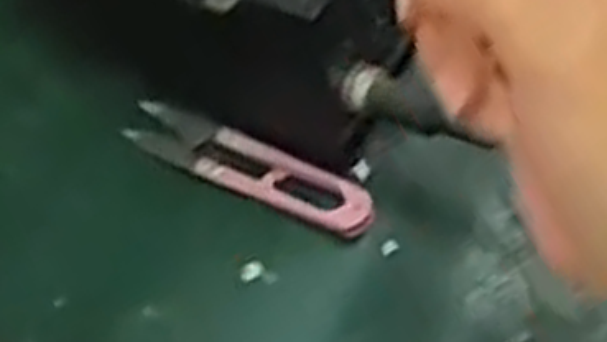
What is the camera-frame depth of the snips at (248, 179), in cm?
51.0
